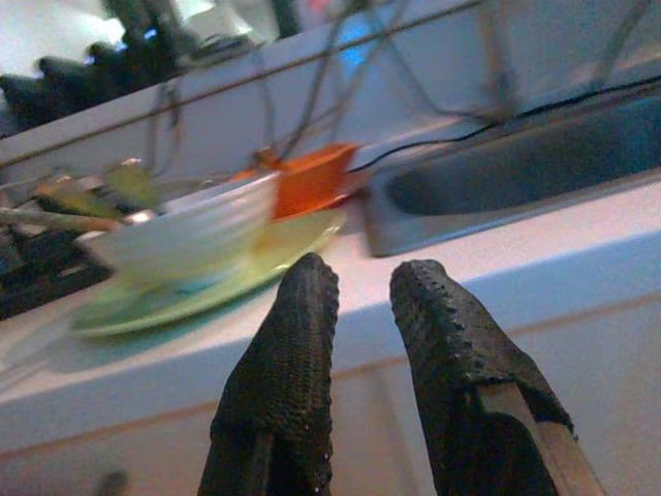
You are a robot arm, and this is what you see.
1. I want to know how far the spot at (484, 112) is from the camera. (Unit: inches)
26.4
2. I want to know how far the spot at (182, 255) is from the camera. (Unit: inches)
11.5
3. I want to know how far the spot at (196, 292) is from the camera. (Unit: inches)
12.3
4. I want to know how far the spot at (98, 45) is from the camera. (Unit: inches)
29.2
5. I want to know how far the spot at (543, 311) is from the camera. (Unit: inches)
8.7
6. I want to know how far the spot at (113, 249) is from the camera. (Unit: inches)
10.9
